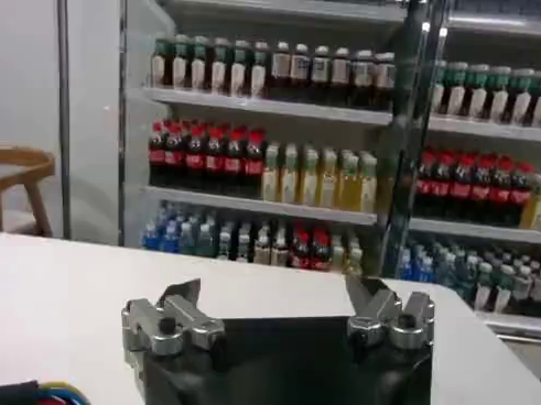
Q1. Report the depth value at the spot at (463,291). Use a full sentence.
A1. The range from the camera to the spot at (463,291) is 1.40 metres.

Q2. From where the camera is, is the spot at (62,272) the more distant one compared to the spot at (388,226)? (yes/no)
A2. no

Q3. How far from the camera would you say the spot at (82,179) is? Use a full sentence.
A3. The scene depth at the spot at (82,179) is 2.01 metres.

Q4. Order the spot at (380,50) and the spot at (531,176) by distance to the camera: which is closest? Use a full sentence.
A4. Between the spot at (531,176) and the spot at (380,50), the nearer to the camera turns out to be the spot at (531,176).

